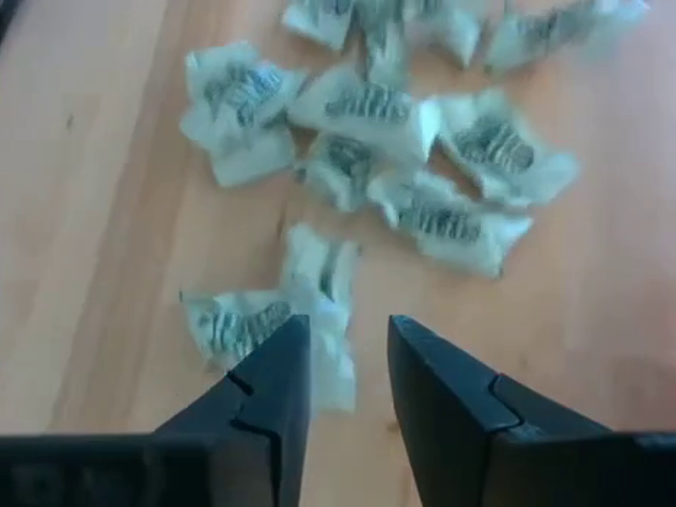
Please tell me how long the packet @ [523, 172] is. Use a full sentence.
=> The longest visible dimension of the packet @ [523, 172] is 5.3 cm.
